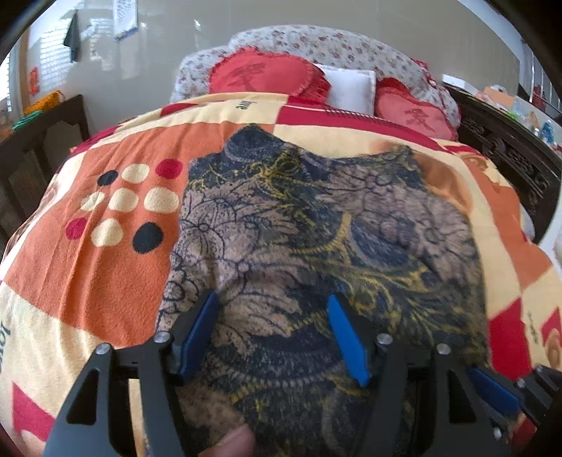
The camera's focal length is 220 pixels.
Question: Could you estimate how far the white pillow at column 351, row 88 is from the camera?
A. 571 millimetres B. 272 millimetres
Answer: A. 571 millimetres

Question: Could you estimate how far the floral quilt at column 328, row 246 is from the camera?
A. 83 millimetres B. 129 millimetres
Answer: B. 129 millimetres

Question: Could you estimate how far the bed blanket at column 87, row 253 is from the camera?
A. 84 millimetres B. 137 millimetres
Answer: B. 137 millimetres

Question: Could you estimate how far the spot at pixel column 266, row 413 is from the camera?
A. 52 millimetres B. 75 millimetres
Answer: B. 75 millimetres

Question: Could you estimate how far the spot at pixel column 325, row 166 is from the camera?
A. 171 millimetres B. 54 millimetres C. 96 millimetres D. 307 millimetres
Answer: A. 171 millimetres

